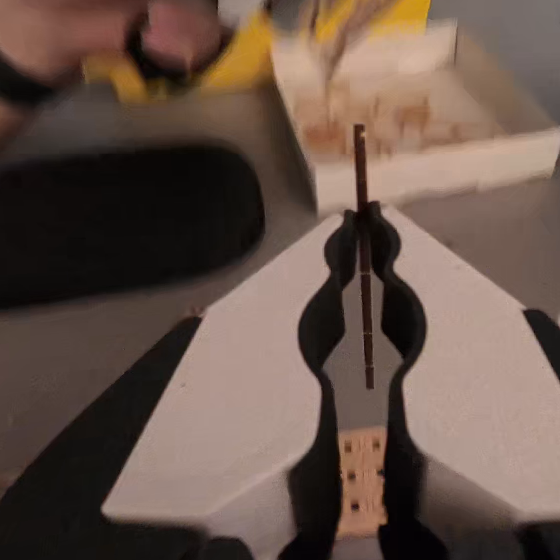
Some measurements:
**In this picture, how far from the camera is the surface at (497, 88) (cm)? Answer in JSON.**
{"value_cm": 39.6}

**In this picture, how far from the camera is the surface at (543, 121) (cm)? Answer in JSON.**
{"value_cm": 34.2}

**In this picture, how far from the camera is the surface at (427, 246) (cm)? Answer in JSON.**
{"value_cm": 11.1}

